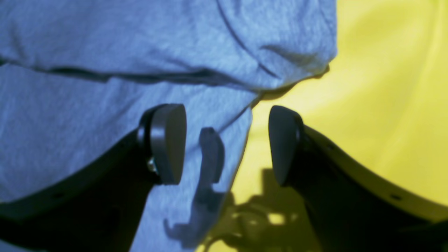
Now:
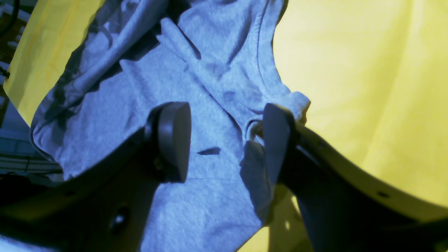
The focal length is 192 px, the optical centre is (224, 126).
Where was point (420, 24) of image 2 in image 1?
[432, 70]
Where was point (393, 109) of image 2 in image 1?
[393, 143]
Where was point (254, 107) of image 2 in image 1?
hidden
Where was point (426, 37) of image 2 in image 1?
[433, 84]
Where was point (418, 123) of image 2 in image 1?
[408, 160]
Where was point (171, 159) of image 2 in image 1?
on the gripper
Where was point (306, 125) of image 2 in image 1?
hidden
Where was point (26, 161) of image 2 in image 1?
out of view
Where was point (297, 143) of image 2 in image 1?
on the gripper
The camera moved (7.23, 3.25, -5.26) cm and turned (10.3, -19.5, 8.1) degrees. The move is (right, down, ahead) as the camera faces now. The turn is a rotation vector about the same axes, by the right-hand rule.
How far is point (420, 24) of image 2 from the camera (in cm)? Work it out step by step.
Same point in image 1: (432, 70)
Lens distortion: too large to triangulate
Depth ~ 17.0 cm
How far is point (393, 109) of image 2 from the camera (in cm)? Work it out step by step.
Same point in image 1: (393, 143)
Lens distortion: small
With the camera's turn undone = (393, 143) rotated by (-10.3, 19.5, -8.1) degrees = (582, 153)
Disparity in x = 582 - 393 = 189 px
Pixels from centre = 582 - 224 = 358 px
Depth = (focal length * move right - pixels from centre * move ahead) / disparity = (192 * 7.23 - 358 * (-5.26)) / 189 = (1388.16 - (-1883.08)) / 189 = 3271.24 / 189 = 17.3 cm
